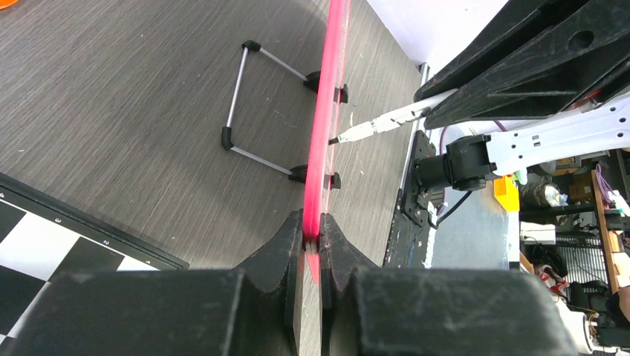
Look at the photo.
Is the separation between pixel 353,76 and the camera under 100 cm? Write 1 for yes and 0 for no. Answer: 1
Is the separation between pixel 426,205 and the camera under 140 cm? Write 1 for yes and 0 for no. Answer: 1
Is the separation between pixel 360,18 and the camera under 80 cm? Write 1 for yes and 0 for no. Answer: 1
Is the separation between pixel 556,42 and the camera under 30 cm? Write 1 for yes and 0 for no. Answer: 1
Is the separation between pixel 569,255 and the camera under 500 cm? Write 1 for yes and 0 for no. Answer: 1
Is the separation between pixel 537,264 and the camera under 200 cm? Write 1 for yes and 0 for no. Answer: 0
